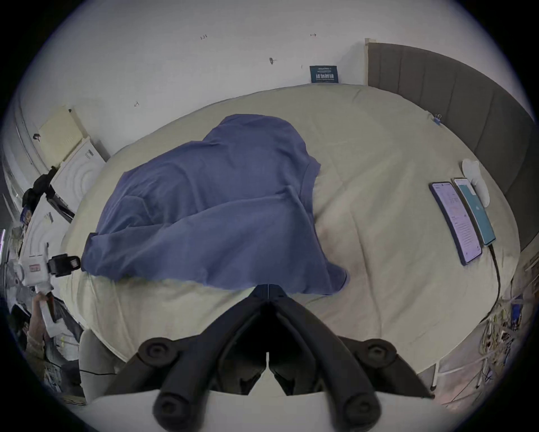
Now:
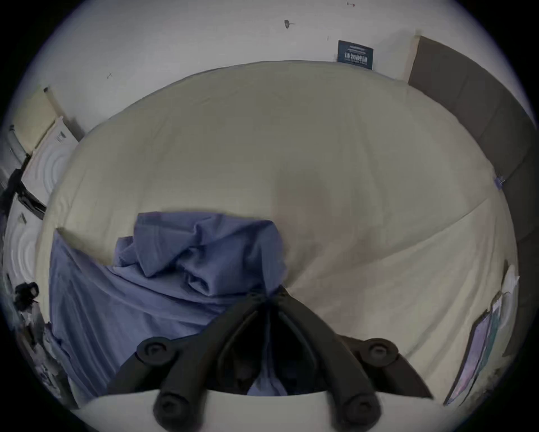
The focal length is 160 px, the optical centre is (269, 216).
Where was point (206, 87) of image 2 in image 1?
[227, 112]
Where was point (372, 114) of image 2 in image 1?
[321, 109]
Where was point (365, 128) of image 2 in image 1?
[315, 116]
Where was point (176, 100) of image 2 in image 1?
[209, 121]
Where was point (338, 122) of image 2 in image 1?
[301, 117]
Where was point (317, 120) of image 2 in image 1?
[291, 118]
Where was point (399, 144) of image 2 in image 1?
[334, 118]
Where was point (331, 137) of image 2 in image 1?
[297, 122]
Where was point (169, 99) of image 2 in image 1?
[202, 121]
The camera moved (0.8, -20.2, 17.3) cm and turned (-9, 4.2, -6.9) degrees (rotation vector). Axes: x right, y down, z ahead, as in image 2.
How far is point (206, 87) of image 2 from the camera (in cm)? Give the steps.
Same point in image 1: (227, 112)
Lens distortion: too large to triangulate
Estimated depth ≈ 30.6 cm
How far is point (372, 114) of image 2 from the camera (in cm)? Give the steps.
Same point in image 1: (321, 109)
Lens distortion: too large to triangulate
Estimated depth ≈ 19.1 cm
